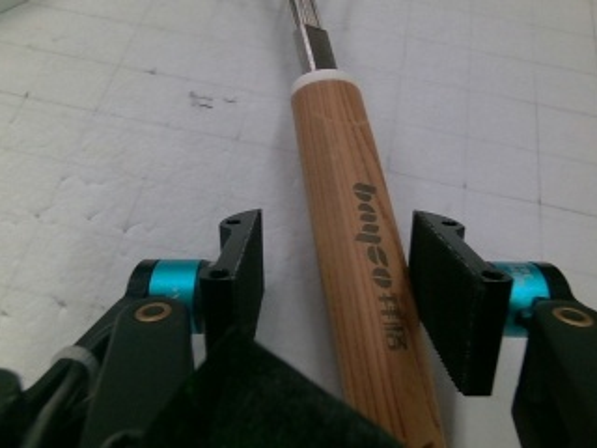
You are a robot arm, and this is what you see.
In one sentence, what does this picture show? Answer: A robot gripper with black fingers is positioned around a brown, wood-grained handle lying on a white surface.
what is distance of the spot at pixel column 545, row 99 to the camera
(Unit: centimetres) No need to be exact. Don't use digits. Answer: Fourteen centimetres.
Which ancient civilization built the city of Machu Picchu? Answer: The Inca
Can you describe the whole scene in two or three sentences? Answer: A brown, wood-grained handle with dark lettering and a pale band at its end lies on a white surface marked with faint grid lines. A metal shaft extends from the handle toward the top of the picture. Two black gripper fingers with shiny blue parts sit on either side of the handle.
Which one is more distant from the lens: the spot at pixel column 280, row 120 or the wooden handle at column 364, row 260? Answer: The spot at pixel column 280, row 120.
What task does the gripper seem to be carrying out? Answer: Grasping a handle
